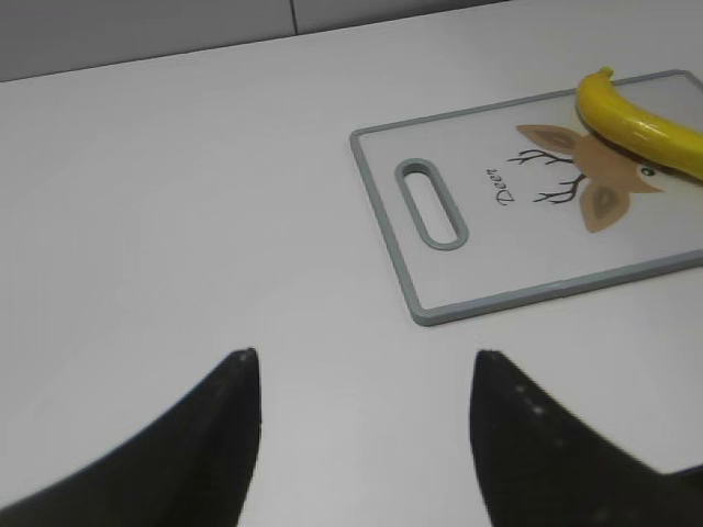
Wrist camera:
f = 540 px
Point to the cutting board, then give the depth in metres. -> (461, 276), 0.411m
